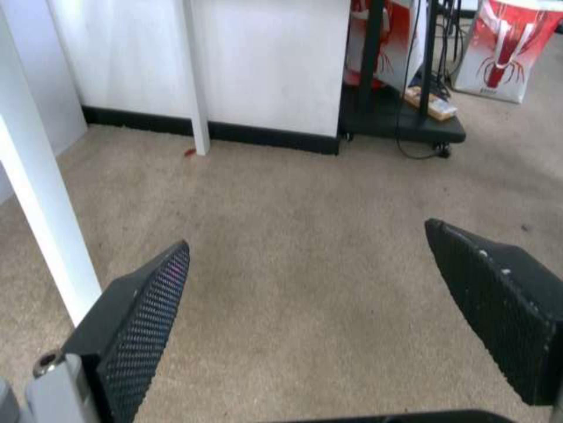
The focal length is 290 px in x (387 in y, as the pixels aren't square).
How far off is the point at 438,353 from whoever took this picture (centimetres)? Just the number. 51.0
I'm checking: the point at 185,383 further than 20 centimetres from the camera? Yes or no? Yes.
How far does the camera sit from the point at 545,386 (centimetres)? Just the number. 6.7
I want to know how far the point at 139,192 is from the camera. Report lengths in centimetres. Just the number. 76.9
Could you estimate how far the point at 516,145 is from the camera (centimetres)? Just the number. 101.1
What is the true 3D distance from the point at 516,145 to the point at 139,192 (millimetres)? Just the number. 1261
